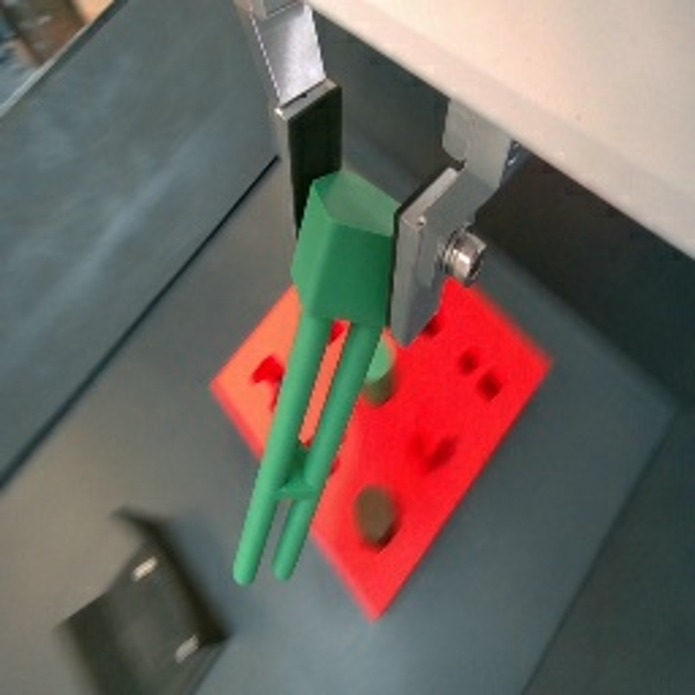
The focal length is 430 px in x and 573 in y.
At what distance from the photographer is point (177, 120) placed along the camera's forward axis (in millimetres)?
513

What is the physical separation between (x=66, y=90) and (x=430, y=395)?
18.43 inches

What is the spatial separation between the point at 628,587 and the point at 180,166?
56.4 cm

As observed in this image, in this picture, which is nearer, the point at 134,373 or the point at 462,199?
the point at 462,199

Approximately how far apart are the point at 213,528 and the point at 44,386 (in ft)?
0.795

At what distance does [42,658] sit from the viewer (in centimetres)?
42.5

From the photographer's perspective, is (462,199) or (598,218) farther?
(598,218)

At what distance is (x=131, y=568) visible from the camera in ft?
1.410

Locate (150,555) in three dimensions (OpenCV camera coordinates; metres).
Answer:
(-0.171, 0.141, 0.379)

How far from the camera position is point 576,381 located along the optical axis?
1.395 feet

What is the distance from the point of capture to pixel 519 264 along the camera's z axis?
0.464 metres

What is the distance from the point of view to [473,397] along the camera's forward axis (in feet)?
1.267

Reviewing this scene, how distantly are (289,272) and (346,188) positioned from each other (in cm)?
38.3

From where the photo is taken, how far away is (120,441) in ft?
1.581

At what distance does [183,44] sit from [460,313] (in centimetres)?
40.6

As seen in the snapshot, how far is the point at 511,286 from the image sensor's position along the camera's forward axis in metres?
0.466

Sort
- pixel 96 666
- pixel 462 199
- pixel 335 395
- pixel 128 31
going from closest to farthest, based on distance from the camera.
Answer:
1. pixel 462 199
2. pixel 335 395
3. pixel 96 666
4. pixel 128 31

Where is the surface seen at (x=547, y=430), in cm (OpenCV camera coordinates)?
(20.5, 6.1, 41.6)

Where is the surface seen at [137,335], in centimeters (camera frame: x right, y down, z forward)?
(-25.0, -1.1, 52.1)

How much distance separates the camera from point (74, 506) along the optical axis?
1.532 feet

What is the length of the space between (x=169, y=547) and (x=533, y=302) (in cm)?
42.2

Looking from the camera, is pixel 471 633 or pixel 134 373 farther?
pixel 134 373

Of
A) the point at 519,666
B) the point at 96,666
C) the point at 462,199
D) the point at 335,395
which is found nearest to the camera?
the point at 462,199
